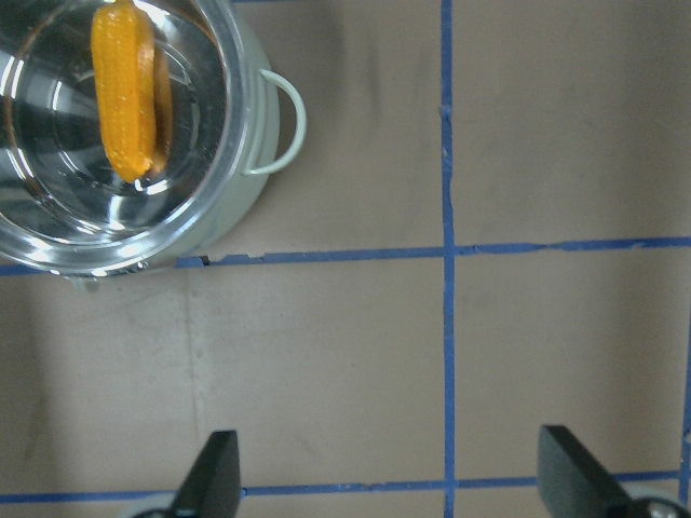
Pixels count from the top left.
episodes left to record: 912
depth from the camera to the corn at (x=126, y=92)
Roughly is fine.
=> Approx. 15 inches
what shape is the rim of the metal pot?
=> the rim is round.
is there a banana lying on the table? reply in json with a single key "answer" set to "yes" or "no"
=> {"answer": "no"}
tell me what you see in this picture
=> a metal pot with a yellow-orange toy corn cob inside sits on a tan surface marked with a grid of blue lines, with two dark gripper fingers at the bottom edge.
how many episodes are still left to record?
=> 912 episodes
